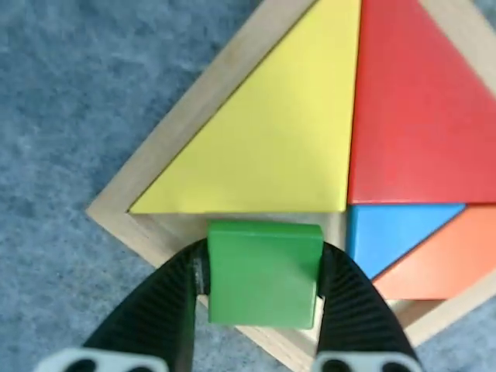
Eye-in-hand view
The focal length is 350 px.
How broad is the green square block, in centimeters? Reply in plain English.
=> I'd say 3.4 centimeters.
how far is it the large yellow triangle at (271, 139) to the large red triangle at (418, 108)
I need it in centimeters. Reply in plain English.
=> roughly 4.2 centimeters
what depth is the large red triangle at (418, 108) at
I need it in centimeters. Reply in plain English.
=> 9.8 centimeters, roughly.
